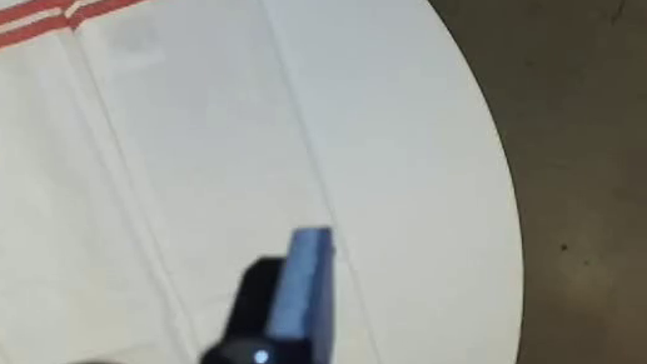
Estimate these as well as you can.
**Question:** Which sits further from the lens, the spot at (595,69) or the red-striped white towel at (207,120)?
**Answer:** spot at (595,69)

**Question:** I'd like to know the distance between the spot at (506,269) and the red-striped white towel at (207,120). In m, please. Leave out the unit.
**Answer:** 0.277

**Question:** does the camera sit more than 1 m from the spot at (132,16)
(yes/no)
**Answer:** no

**Question:** Quick one: the spot at (628,259) nearer the lens than the spot at (1,187)? (yes/no)
**Answer:** no

**Question:** distance from camera to the spot at (506,269)? In m, please. Leave out the unit.
**Answer:** 0.761

**Question:** Straight-line distance, the spot at (199,313) to the spot at (595,69)? In m, please. Leave out the unit.
**Answer:** 0.972

**Question:** how far away is the spot at (199,313) from the camera in this shot
In m, please. Leave out the unit.
**Answer:** 0.734

